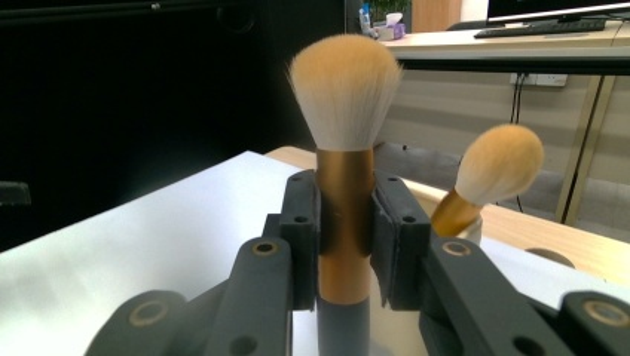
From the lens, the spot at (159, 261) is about 39.8 centimeters away.
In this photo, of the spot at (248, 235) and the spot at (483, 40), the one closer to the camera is the spot at (248, 235).
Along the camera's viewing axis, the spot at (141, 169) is 132.7 centimeters out.
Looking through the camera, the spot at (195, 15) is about 133.7 centimeters away.
